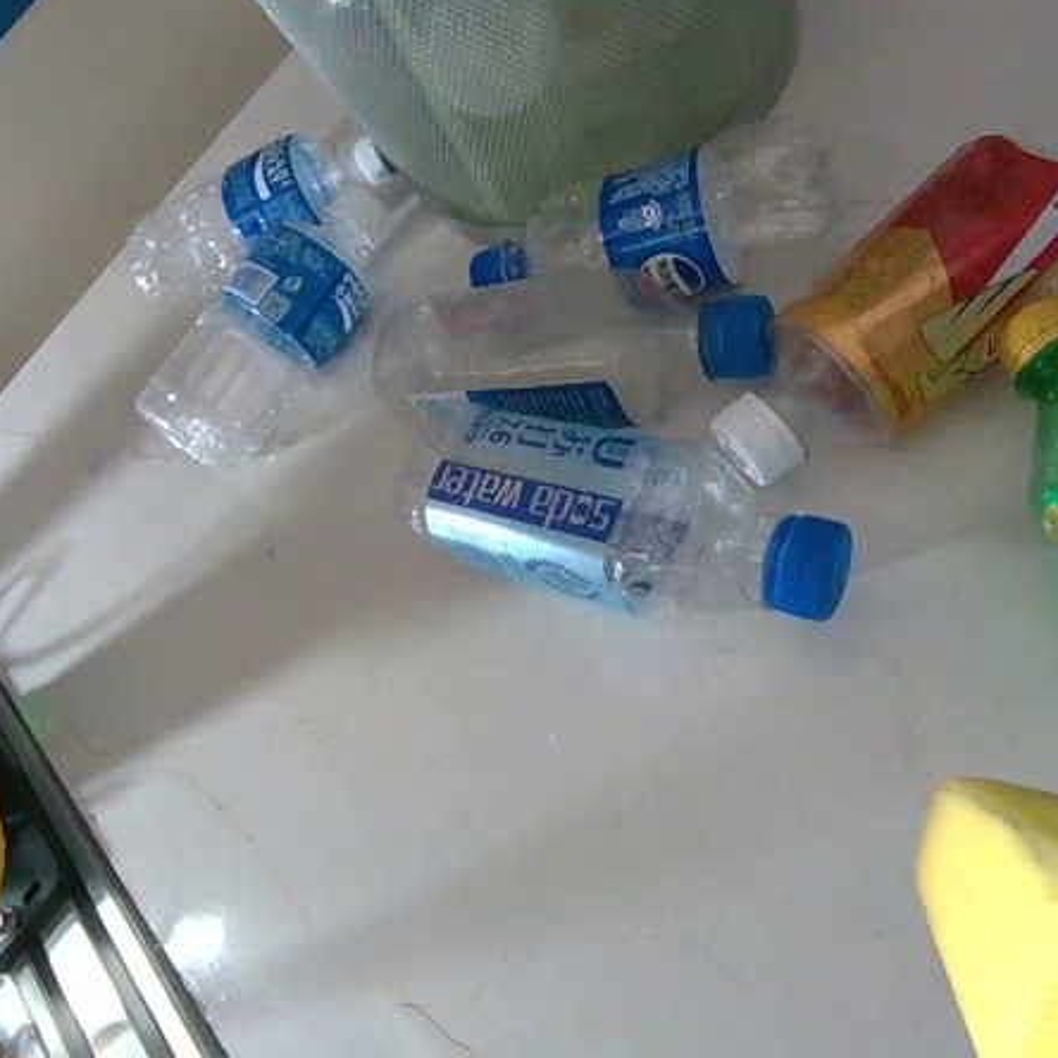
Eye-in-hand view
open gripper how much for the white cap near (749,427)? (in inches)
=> Close to 1.1 in.
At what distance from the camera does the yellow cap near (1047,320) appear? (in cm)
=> Roughly 28.1 cm from the viewpoint.
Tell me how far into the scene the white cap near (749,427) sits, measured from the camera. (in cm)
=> The white cap near (749,427) sits about 31.5 cm away.
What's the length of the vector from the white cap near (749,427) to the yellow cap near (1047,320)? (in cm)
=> They're about 9.2 cm apart.
